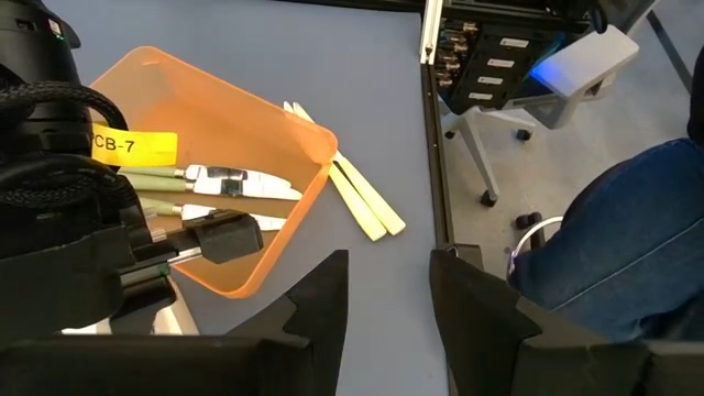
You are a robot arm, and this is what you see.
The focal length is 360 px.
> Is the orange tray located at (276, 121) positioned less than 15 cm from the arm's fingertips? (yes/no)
No.
